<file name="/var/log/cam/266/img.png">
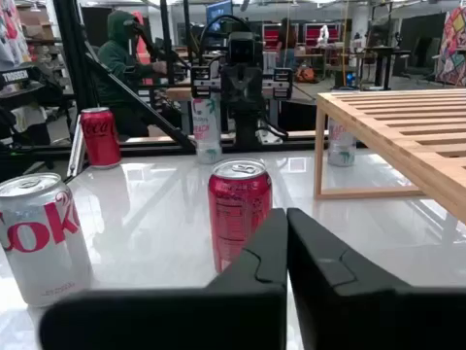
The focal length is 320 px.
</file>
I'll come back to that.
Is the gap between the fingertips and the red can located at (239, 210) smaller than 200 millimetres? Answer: yes
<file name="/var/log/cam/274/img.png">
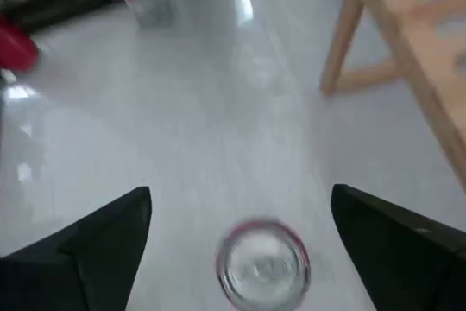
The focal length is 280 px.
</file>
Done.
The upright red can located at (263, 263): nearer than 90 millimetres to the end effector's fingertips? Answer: no
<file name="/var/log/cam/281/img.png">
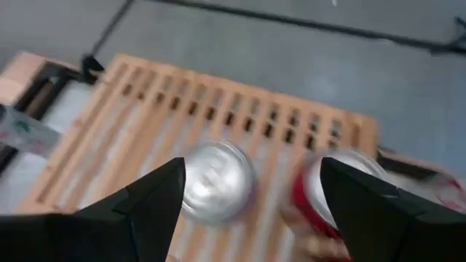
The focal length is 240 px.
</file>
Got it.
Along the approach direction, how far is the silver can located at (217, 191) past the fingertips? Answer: 43 millimetres
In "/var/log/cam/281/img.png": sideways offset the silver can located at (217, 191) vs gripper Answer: 22 millimetres to the left
